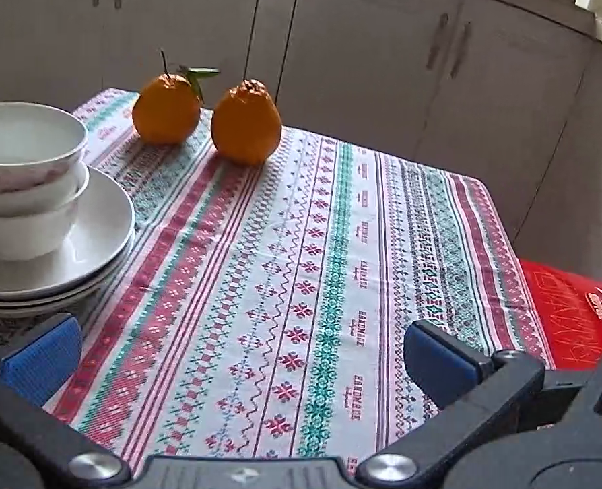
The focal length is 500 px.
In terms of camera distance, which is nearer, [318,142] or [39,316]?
[39,316]

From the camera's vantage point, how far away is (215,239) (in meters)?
0.44

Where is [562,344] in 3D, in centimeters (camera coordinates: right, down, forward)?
(26.0, 10.2, 44.2)

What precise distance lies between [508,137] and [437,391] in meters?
1.22

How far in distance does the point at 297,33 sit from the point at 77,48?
56.4 centimetres

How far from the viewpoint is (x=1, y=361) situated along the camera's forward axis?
0.299 ft

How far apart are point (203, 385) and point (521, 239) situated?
4.075ft

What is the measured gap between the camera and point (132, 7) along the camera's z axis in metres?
1.05

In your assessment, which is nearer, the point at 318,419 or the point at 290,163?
the point at 318,419

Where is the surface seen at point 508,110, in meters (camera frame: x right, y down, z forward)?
(0.529, -0.324, 1.158)

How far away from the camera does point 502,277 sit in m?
0.49

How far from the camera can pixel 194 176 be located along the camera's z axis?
1.694ft

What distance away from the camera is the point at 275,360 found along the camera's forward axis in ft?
1.13

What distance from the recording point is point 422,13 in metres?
1.04

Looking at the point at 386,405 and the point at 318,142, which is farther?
the point at 318,142

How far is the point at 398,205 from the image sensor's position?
57.1 centimetres

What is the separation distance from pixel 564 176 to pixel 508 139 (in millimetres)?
178

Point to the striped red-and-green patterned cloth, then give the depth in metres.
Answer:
[316, 255], 0.456 metres
